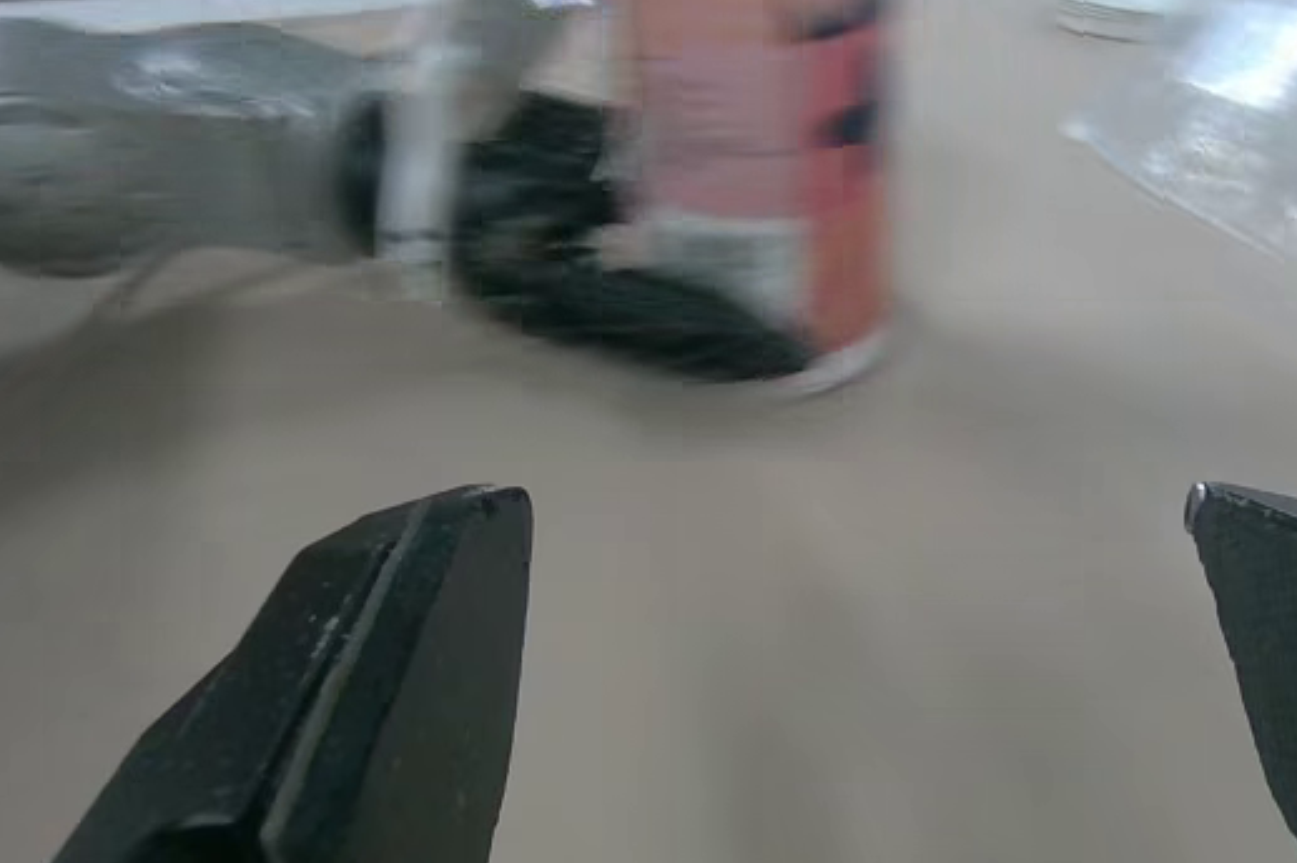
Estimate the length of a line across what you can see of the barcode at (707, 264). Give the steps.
True size: about 3.9 cm
Edge pixels: (655, 260), (803, 272)
Apparent size = sqrt((803 - 655)^2 + (272 - 260)^2) = 148 px
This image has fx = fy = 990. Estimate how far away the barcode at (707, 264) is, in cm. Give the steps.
Depth = focal length * true size / apparent size = 990 * 3.9 / 148 = 26.1 cm
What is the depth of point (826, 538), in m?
0.216
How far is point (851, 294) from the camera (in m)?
0.266
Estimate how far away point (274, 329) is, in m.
0.279
